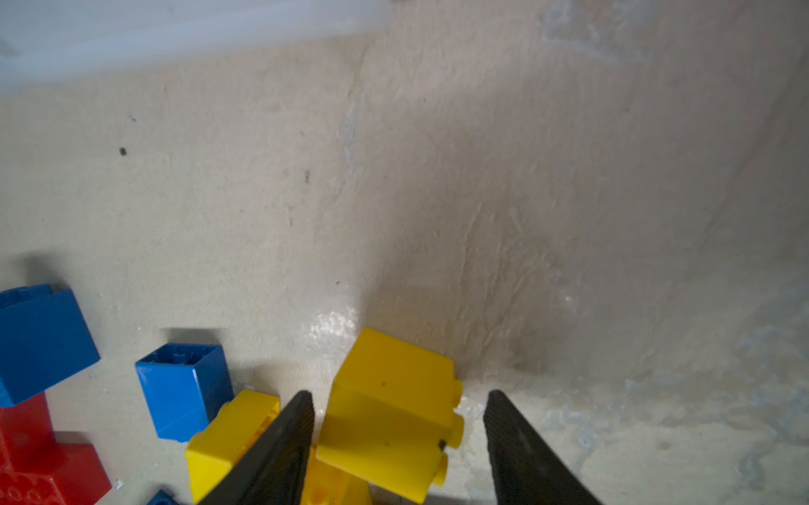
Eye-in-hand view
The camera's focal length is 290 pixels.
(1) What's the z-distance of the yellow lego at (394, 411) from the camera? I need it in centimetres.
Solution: about 9 centimetres
